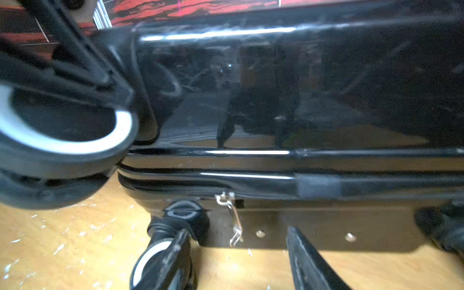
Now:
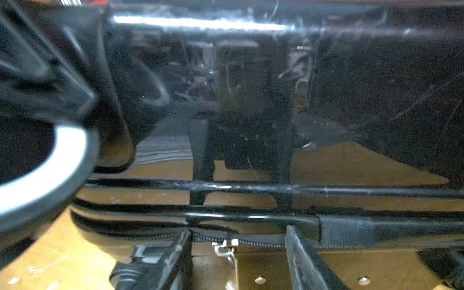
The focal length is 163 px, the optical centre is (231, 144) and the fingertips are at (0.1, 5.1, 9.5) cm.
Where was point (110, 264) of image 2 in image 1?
[147, 221]
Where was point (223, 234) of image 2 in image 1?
[226, 189]
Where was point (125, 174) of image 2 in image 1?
[154, 145]
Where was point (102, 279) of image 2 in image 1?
[141, 235]
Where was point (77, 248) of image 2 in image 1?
[121, 213]
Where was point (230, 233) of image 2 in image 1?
[231, 188]
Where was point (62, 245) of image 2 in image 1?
[111, 211]
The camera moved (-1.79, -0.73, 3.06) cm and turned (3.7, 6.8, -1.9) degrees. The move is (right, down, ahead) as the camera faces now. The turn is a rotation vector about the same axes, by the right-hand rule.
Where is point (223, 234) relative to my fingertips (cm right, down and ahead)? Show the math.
In image 1: (226, 189)
Lens distortion: small
Corrected for the turn = (226, 189) rotated by (-3.7, -6.8, 1.9) degrees = (204, 201)
Parallax in y = 201 − 234 = -33 px
Pixels from centre = 201 − 144 = 57 px
Depth = (focal length × move down − pixels from centre × move ahead) ÷ parallax = (163 × (-0.73) − 57 × 3.06) ÷ (-33) = (-118.99 − 174.42) ÷ (-33) = -293.41 ÷ (-33) = 8.9 cm
Right of the camera ≈ -0.4 cm
Down from the camera ≈ 4.6 cm
From the fingertips = (right, down, depth) − fingertips = (-0.4, 4.6, 8.9) − (0.1, 5.1, 9.5) = (-0.5, -0.5, -0.6) cm
Between the fingers? yes
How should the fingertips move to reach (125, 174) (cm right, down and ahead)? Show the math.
In image 1: (154, 145)
Lens distortion: small, but non-square pixels can throw off triangulation
Depth by eye ≈ 8.3 cm
Right of the camera = (x − centre x) × depth ÷ focal length = (125 − 231) × 8.3 ÷ 163 = -5.4 cm
Down from the camera = (y − centre y) × depth ÷ focal length = (174 − 144) × 8.3 ÷ 163 = 1.5 cm
From the fingertips = (right, down, depth) − fingertips = (-5.4, 1.5, 8.3) − (0.1, 5.1, 9.5) = (-5.5, -3.6, -1.2) cm
Between the fingers? no
